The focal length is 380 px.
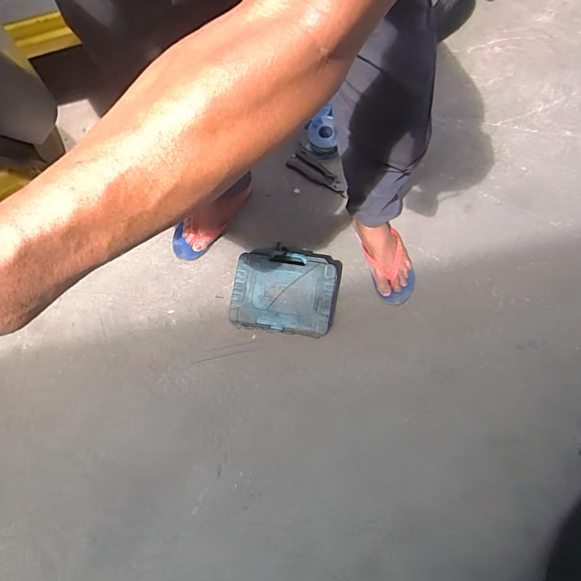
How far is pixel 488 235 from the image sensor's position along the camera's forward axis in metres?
1.00

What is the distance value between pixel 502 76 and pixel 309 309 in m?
0.89

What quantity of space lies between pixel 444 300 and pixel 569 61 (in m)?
0.82

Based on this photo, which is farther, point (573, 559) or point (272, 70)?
point (573, 559)

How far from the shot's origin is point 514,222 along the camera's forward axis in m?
1.00

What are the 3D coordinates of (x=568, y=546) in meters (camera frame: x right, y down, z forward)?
(0.547, 0.503, 0.759)

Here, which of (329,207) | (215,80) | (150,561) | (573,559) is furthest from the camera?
(329,207)

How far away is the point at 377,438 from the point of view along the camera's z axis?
2.927 feet

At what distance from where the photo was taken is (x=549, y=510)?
82.6cm

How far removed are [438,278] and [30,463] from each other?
107.7 centimetres

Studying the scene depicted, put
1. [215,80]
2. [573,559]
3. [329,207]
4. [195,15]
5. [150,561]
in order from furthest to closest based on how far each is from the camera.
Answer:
[329,207] → [150,561] → [573,559] → [195,15] → [215,80]

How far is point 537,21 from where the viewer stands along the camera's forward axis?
114.8 cm

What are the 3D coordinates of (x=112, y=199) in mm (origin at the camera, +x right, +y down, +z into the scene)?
(-87, -44, 187)

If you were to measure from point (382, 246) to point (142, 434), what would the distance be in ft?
2.38

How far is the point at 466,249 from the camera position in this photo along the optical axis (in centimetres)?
101.0

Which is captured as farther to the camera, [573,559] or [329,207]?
[329,207]

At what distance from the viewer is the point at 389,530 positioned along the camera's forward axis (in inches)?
33.13

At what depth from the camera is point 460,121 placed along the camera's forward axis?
1049mm

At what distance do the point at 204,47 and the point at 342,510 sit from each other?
92.1 centimetres

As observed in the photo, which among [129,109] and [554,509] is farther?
[554,509]

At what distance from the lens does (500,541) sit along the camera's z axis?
2.727 feet

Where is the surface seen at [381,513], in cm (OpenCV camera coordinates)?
(20.2, 49.7, 85.6)

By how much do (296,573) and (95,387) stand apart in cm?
62.7
